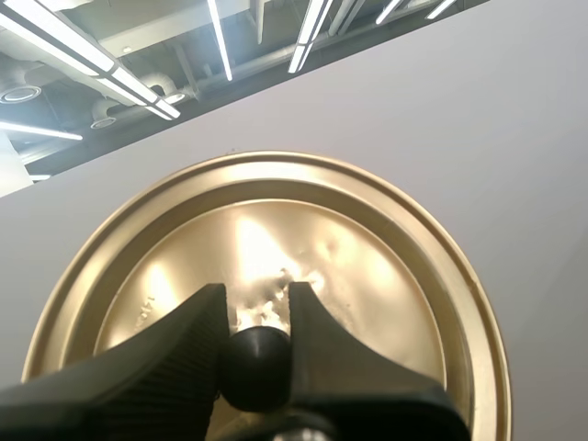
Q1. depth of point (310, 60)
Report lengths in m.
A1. 4.665 m.

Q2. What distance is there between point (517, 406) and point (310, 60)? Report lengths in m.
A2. 4.758 m.

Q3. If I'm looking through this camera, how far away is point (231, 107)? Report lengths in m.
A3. 0.435 m.

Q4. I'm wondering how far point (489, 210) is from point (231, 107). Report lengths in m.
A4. 0.379 m.

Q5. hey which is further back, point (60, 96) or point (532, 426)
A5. Point (60, 96).

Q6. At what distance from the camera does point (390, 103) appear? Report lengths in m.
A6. 0.463 m.

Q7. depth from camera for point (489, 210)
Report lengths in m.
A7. 0.503 m.

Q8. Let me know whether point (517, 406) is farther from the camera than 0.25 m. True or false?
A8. True.

